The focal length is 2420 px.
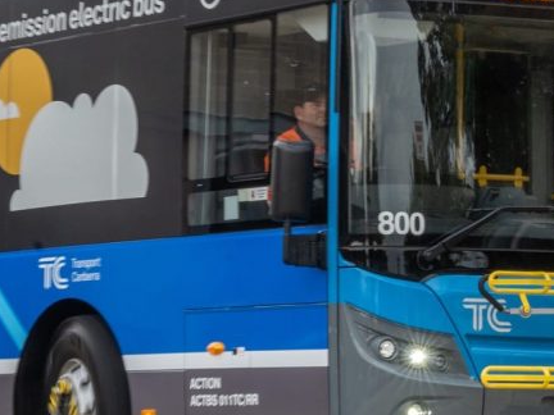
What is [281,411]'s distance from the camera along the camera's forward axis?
41.9ft

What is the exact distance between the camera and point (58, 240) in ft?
47.3

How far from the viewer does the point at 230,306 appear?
43.0ft

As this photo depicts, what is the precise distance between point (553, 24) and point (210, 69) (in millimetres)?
1890

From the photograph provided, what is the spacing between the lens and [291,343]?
41.7 feet

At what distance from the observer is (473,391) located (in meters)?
12.4

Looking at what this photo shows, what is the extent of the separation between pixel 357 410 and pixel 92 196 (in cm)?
257

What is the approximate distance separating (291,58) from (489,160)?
1.18 metres

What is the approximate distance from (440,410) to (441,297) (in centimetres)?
57

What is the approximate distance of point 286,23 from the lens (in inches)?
507

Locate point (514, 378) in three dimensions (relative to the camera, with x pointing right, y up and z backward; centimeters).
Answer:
(122, -88, -1255)

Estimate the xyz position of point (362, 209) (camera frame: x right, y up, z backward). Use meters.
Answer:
(0.43, -0.01, -12.34)

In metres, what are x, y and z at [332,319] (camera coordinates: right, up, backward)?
(0.29, -0.58, -12.47)

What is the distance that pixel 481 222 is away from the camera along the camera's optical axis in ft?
41.1

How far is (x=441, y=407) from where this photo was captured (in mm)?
12372

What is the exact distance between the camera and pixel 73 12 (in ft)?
47.5

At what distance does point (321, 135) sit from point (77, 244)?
2.31 metres

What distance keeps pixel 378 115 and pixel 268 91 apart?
849 mm
